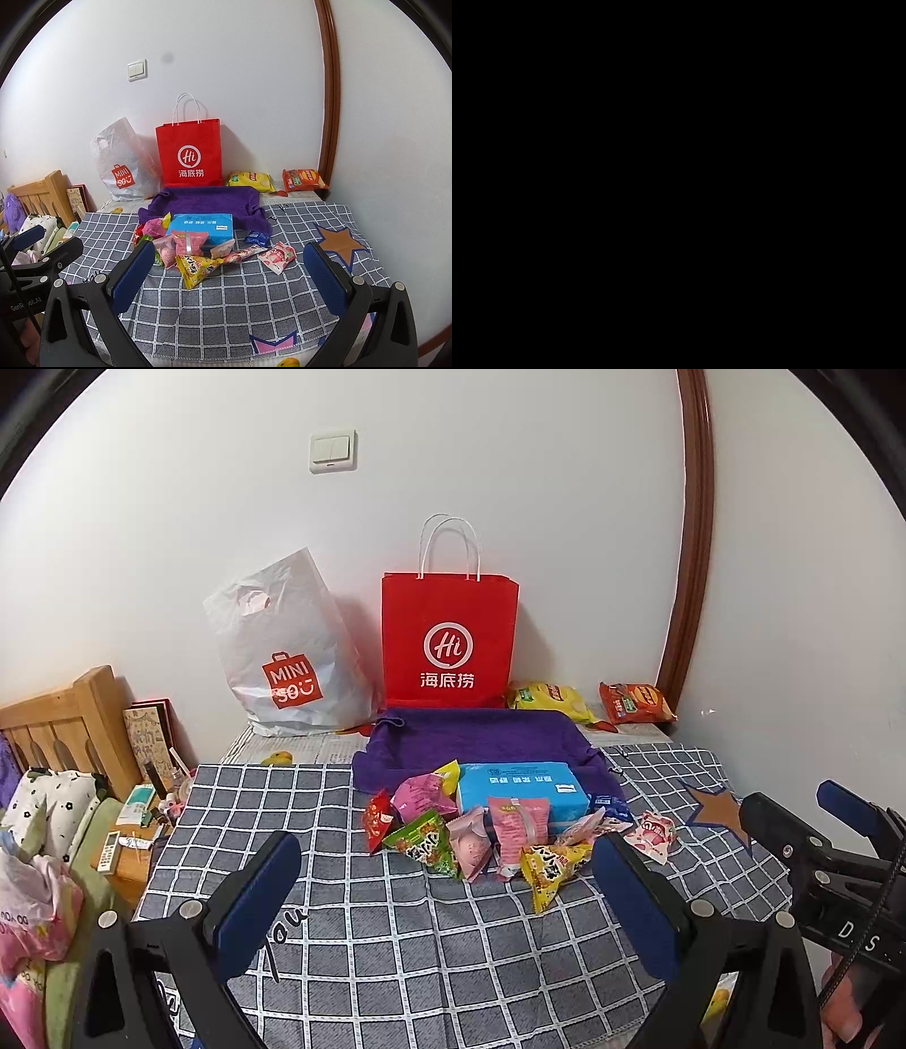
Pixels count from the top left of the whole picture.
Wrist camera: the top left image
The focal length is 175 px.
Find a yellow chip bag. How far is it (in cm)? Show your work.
Pixel: (250, 181)
Opposite edges: (228, 176), (272, 184)
Span in pixels = sqrt((272 - 228)**2 + (184 - 176)**2) = 45 px
Actual span ~ 18.3 cm
Depth = focal length * actual span / span in pixels = 175 * 18.3 / 45 = 71.2 cm
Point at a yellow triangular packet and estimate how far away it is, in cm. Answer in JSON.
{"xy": [194, 268], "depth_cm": 30.3}
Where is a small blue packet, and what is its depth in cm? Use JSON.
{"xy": [257, 239], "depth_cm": 41.6}
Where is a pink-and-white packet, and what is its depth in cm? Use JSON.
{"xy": [278, 257], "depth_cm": 35.5}
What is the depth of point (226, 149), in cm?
71.6
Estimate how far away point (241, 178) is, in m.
0.696
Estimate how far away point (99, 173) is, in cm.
58.3
